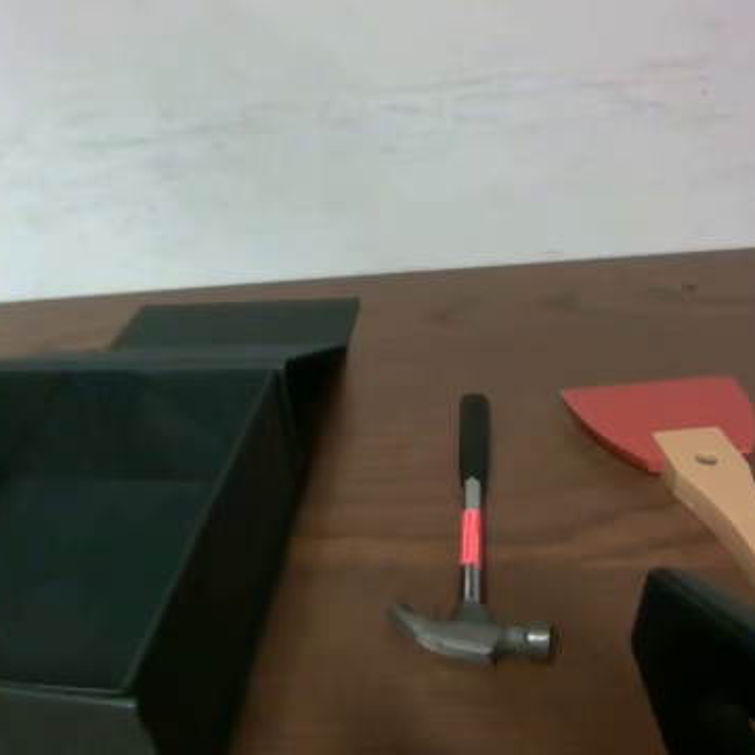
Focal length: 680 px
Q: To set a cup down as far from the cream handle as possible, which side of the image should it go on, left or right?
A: Left.
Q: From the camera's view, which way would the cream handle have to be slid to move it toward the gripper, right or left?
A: Left.
